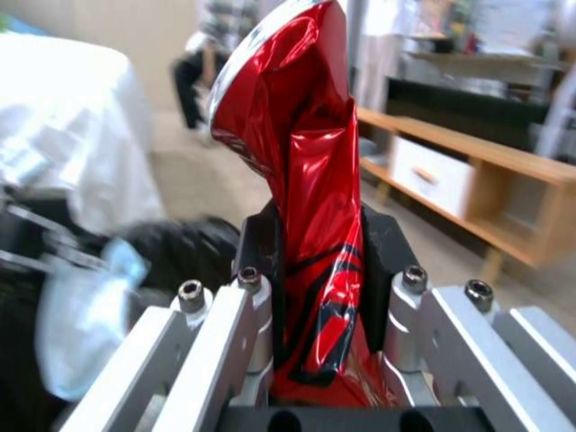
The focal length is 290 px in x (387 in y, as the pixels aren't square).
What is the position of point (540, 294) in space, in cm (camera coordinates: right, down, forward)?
(105.8, 25.3, 121.5)

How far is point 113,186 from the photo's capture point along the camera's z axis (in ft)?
2.209

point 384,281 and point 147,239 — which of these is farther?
point 147,239

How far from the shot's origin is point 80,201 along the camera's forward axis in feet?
2.006

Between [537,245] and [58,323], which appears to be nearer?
[58,323]

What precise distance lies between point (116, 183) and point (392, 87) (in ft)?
6.298

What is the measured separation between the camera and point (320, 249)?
0.328ft

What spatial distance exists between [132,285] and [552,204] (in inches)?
50.72

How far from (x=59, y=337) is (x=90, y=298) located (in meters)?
0.036

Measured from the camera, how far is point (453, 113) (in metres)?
1.696

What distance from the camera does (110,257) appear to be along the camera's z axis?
311mm

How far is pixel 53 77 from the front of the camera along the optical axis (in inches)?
24.73

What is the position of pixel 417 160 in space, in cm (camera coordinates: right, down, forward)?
(68.4, -21.3, 154.5)

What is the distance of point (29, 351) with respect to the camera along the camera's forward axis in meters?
0.274

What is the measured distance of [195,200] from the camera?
64.17 inches

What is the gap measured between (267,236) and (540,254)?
133.9 cm

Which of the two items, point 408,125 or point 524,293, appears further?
point 408,125
